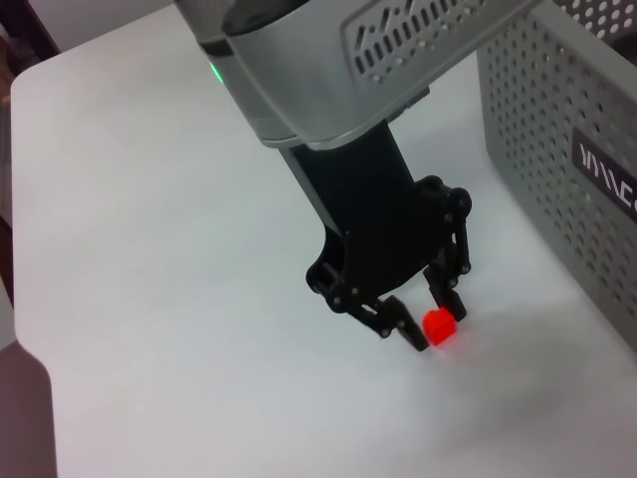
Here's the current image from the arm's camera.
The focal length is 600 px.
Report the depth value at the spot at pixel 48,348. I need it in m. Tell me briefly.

The distance from the camera to the spot at pixel 48,348 is 0.422 meters.

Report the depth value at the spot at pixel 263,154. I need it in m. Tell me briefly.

The distance from the camera to the spot at pixel 263,154 is 0.493 meters.

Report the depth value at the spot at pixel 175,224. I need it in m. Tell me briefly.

The distance from the camera to the spot at pixel 175,224 is 0.467 meters.

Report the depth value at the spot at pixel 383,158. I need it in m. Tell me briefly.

The distance from the camera to the spot at pixel 383,158 is 0.217 meters.

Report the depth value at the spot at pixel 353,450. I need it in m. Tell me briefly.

The distance from the camera to the spot at pixel 353,450 is 0.316 meters.

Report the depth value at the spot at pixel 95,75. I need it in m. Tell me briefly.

The distance from the camera to the spot at pixel 95,75 is 0.654 meters.

